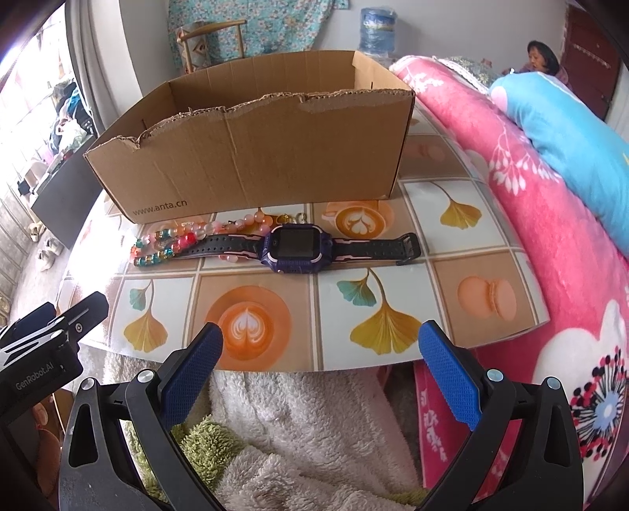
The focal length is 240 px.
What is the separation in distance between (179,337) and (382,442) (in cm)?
19.9

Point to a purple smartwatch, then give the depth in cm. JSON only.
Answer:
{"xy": [296, 248], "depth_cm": 17.9}

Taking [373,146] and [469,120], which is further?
[469,120]

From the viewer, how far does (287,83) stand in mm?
310

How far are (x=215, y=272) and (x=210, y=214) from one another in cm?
6.9

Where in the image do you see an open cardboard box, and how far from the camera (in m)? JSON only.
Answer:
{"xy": [251, 157], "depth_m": 0.172}

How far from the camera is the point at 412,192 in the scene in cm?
22.7

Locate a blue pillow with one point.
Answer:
[570, 149]

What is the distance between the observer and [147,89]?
0.987m

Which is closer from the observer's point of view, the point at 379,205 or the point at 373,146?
the point at 373,146

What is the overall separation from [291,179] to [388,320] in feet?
0.445

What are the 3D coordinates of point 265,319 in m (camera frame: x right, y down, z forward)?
(-0.038, 0.043, 0.162)

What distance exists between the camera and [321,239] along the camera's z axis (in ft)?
0.597

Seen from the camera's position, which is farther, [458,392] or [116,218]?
[116,218]

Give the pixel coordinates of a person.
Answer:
[540, 57]

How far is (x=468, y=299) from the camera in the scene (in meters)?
0.164

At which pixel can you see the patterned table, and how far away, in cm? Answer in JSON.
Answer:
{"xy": [393, 275], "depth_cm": 17.9}

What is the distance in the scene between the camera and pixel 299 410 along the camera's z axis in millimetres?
180

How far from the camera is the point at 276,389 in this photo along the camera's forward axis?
0.189m

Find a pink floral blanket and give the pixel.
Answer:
[550,236]

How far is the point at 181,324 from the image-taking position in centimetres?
15.6

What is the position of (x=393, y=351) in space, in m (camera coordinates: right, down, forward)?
(0.049, 0.062, 0.148)

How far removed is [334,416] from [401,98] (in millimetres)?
260
